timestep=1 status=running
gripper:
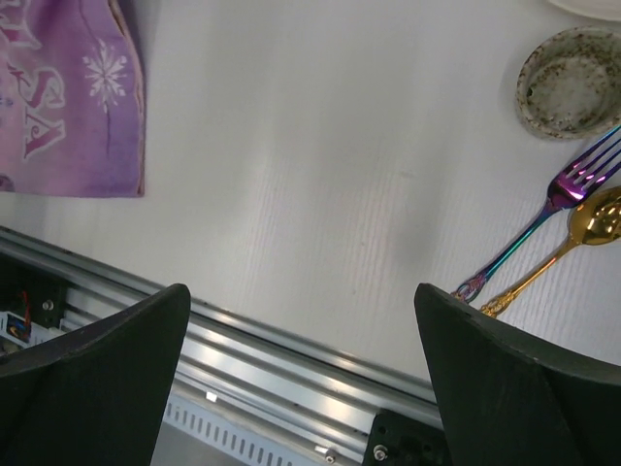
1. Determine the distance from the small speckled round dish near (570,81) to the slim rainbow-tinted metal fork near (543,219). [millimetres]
101 millimeters
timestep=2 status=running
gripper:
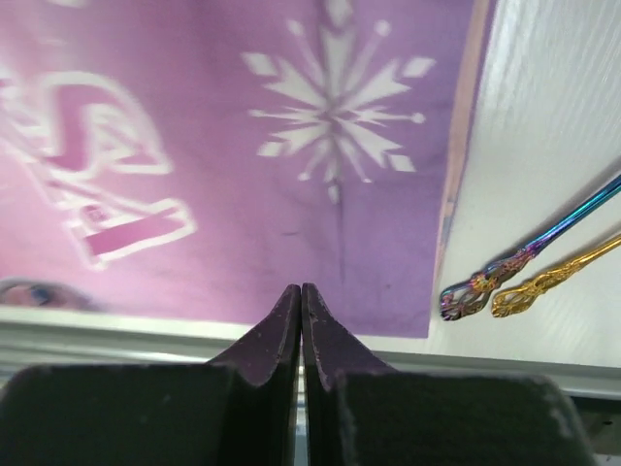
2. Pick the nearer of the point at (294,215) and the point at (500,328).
the point at (294,215)
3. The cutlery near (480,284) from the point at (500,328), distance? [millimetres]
45 millimeters
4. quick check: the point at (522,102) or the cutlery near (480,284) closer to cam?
the point at (522,102)
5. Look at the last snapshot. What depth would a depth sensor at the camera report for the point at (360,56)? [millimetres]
129 millimeters
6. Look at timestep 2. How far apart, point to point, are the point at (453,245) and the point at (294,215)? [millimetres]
78 millimeters
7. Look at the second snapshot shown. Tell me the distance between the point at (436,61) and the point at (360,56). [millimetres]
26 millimeters
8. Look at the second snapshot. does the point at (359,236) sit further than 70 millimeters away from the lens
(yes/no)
yes
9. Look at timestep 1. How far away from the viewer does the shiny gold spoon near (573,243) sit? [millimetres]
285 millimeters
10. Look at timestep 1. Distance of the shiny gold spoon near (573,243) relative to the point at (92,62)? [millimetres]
521 millimeters
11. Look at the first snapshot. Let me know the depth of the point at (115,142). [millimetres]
432 millimeters
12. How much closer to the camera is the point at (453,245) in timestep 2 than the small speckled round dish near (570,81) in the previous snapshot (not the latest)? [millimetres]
91 millimeters
